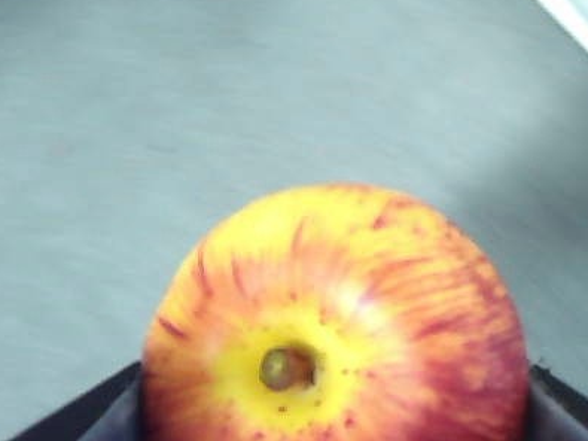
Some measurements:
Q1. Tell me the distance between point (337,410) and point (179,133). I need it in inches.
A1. 10.4 in.

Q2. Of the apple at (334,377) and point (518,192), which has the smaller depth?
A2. The apple at (334,377).

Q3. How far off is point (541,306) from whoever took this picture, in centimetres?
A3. 35.0 cm.

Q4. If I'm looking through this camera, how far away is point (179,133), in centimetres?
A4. 35.5 cm.

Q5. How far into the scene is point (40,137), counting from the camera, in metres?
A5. 0.354 m.

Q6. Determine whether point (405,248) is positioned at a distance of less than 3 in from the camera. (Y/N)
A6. N.

